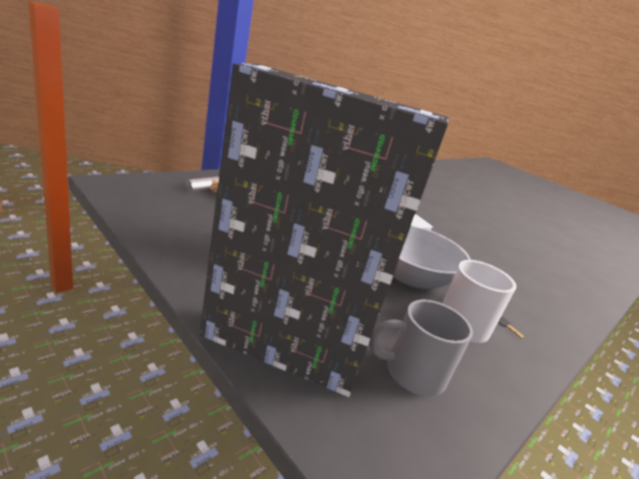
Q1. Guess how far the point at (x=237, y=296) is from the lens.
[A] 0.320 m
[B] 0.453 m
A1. [B] 0.453 m

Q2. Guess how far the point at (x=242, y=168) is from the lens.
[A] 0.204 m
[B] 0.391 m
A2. [B] 0.391 m

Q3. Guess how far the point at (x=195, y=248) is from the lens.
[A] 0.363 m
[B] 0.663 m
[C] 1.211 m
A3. [B] 0.663 m

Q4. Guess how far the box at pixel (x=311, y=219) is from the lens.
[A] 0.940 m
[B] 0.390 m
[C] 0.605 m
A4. [B] 0.390 m

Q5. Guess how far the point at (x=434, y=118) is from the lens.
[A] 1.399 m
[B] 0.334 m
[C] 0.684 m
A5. [B] 0.334 m

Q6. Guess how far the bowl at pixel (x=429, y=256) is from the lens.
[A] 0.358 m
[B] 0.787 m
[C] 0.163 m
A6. [B] 0.787 m

